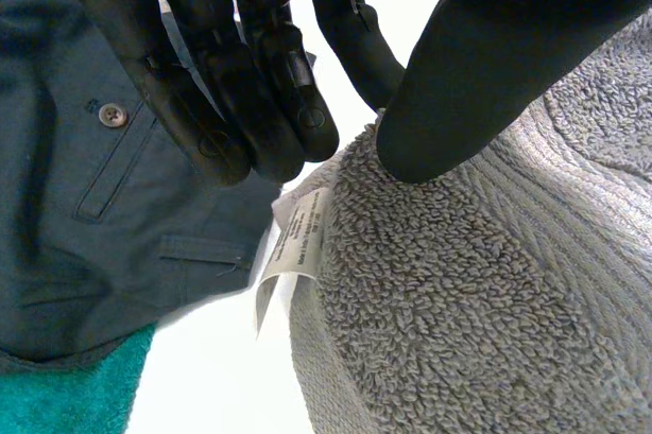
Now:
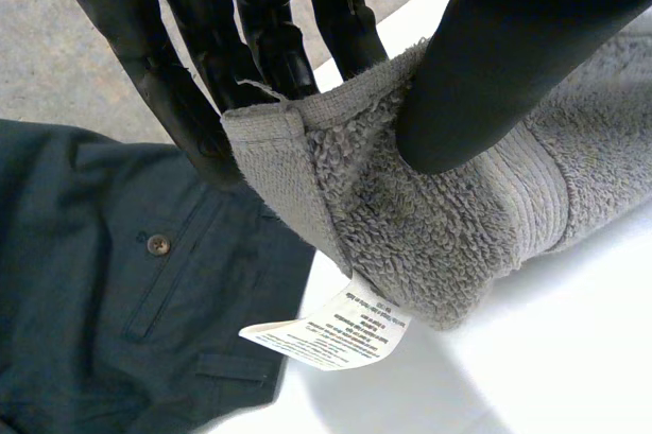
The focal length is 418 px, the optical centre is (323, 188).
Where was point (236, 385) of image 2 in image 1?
[205, 268]
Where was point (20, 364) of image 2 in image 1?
out of view
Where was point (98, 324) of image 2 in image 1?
[42, 201]
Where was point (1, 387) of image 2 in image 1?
out of view
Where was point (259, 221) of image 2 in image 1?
hidden
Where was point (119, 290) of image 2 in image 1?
[67, 164]
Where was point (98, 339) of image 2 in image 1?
[43, 217]
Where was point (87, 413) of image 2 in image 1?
[34, 297]
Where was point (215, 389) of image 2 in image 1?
[181, 273]
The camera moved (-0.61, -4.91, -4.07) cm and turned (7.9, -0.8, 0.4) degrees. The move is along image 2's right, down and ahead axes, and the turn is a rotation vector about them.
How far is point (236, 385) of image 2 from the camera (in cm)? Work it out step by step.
Same point in image 1: (205, 268)
Lens distortion: small
With the camera's turn undone = (205, 268) rotated by (-7.9, 0.8, -0.4) degrees = (208, 330)
Parallax in y = 330 - 385 = -55 px
Pixels from centre = 330 - 188 = 142 px
Depth = (focal length * move down - pixels from centre * move ahead) / parallax = (418 * (-4.91) - 142 * (-4.07)) / (-55) = (-2052.38 - (-577.94)) / (-55) = -1474.44 / (-55) = 26.8 cm
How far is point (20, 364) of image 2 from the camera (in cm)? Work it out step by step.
Same point in image 1: out of view, so can't triangulate
Depth by eye: about 25.6 cm
